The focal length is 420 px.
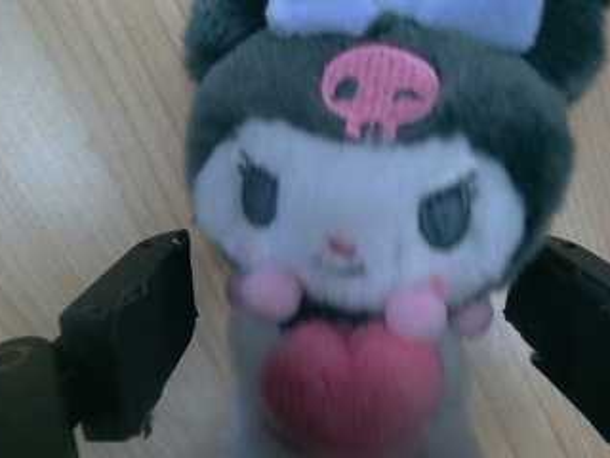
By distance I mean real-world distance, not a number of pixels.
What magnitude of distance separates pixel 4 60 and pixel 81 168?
34mm

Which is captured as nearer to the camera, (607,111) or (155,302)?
(155,302)

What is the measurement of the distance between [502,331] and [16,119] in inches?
5.81

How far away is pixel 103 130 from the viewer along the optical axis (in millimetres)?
113

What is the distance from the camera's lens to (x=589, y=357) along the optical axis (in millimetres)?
69

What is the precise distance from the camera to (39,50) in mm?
111

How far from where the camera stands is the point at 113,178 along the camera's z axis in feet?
0.376

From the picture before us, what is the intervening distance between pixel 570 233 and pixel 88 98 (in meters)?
0.138

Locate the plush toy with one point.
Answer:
(378, 249)

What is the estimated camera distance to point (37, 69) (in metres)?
0.112

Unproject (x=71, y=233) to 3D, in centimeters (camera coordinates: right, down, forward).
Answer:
(-6.5, 0.1, 11.6)

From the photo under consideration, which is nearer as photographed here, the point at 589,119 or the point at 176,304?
the point at 176,304

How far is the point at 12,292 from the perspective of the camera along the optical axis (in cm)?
11.8

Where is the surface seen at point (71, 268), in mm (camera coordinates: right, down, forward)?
(-65, 11, 117)

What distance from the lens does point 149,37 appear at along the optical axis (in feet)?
0.362

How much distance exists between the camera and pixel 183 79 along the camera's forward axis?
0.111 metres

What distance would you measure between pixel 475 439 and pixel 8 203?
0.150m
